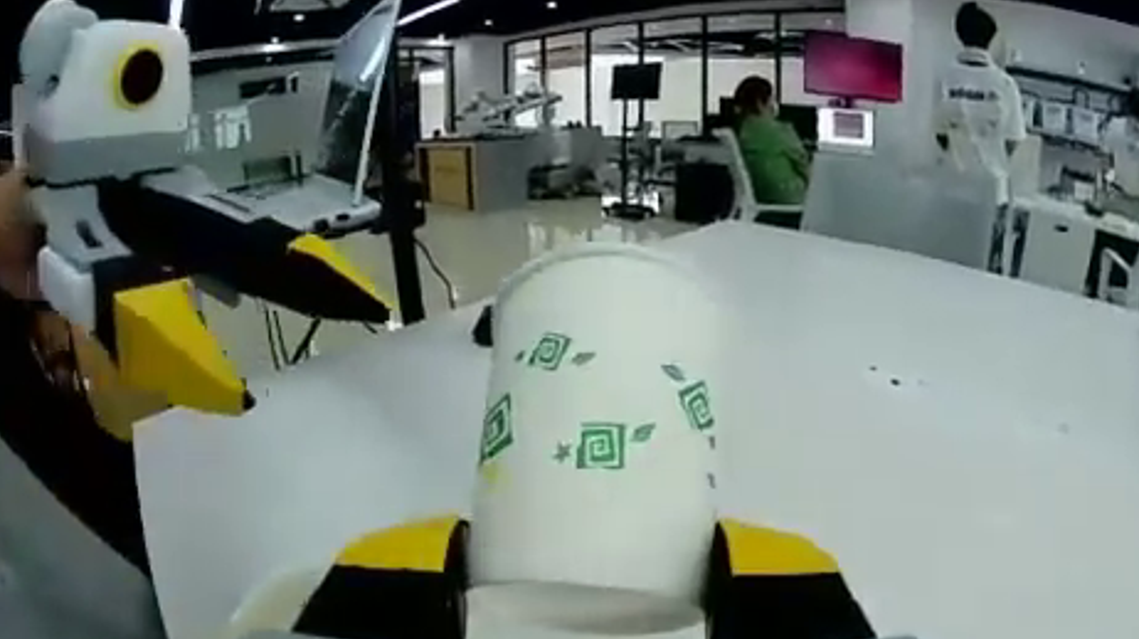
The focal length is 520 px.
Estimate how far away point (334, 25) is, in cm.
480.2
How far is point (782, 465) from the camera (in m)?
0.360
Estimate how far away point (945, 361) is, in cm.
49.3
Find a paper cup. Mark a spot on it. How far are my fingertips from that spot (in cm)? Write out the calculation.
Where the fingertips would meet: at (626, 484), depth ≈ 12.8 cm
Paper cup: at (590, 539), depth ≈ 8.6 cm
Forward = object depth - fingertip depth = 8.6 - 12.8 = -4.2 cm
Right of the fingertips ≈ -1.0 cm
Down from the fingertips ≈ -0.7 cm
Total distance = √(forward² + right² + down²) = √((-4.2)² + (-1.0)² + (-0.7)²) = 4.4 cm
